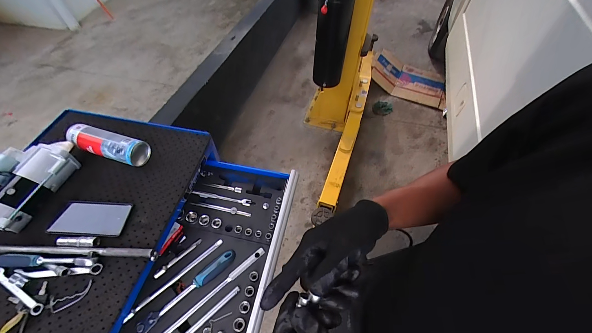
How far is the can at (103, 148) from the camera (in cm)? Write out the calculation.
Edge pixels: (66, 132), (150, 157)
True size parallel to the image plane ≈ 22.7 cm
Size in pixels = √((150 − 66)² + (157 − 132)²) = 88 px
Focal length ≈ 260 px
Distance from the camera = focal length × true size / size in pixels = 260 × 22.7 / 88 = 67.1 cm
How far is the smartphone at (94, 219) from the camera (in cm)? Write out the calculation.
Edge pixels: (46, 231), (131, 205)
True size parallel to the image plane ≈ 20.0 cm
Size in pixels = √((131 − 46)² + (231 − 205)²) = 89 px
Distance from the camera = focal length × true size / size in pixels = 260 × 20.0 / 89 = 58.4 cm
